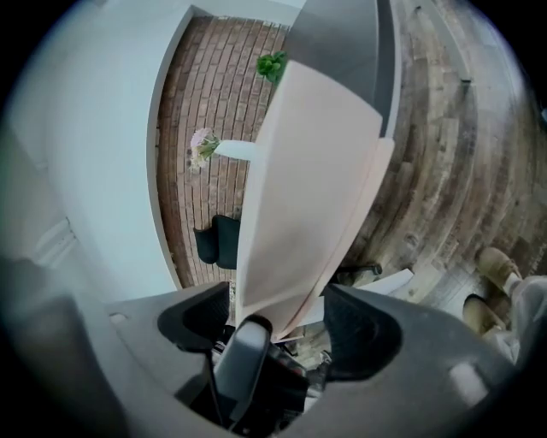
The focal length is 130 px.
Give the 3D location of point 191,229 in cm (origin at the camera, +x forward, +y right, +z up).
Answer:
(91.8, -65.4, -8.2)

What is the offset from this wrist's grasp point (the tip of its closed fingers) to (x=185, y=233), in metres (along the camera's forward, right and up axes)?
(0.814, -0.701, -0.058)

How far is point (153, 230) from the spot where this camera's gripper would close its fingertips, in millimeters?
1054

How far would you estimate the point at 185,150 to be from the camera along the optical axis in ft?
2.190

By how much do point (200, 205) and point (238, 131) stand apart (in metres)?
0.563

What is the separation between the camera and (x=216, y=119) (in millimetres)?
625

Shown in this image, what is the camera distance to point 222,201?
871 mm

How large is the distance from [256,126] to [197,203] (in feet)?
2.132

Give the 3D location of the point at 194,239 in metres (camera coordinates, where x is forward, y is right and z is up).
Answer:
(0.959, -0.653, -0.163)

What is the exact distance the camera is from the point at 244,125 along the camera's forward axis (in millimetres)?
676

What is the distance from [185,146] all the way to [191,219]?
0.515 metres

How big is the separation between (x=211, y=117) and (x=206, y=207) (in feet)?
1.951

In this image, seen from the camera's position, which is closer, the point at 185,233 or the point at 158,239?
the point at 158,239

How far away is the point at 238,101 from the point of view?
599mm

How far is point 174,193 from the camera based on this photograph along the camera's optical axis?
2.526 ft

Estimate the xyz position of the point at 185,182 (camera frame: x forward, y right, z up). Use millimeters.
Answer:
(757, -594, 248)

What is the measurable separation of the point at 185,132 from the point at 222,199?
0.507m

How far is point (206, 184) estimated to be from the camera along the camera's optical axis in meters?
0.795

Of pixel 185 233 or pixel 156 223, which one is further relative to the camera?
pixel 185 233

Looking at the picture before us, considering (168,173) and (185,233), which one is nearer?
(168,173)

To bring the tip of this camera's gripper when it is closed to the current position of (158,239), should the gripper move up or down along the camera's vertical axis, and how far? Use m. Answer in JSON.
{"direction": "down", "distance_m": 0.093}

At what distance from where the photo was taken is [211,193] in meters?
0.831

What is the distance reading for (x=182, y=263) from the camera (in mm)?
1048

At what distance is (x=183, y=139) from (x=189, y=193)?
1.176ft
